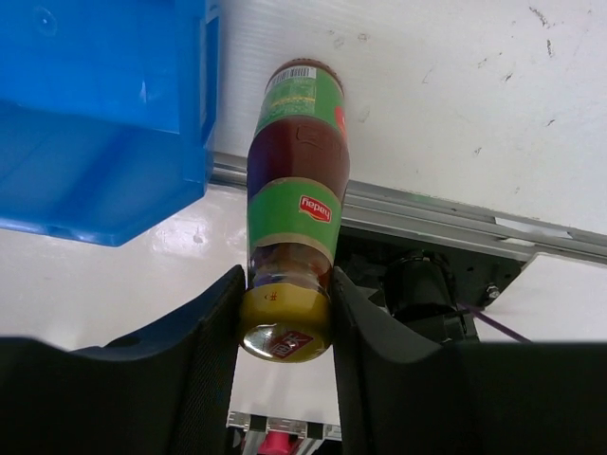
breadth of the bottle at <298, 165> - 0.039 metres
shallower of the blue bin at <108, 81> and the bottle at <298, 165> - the bottle
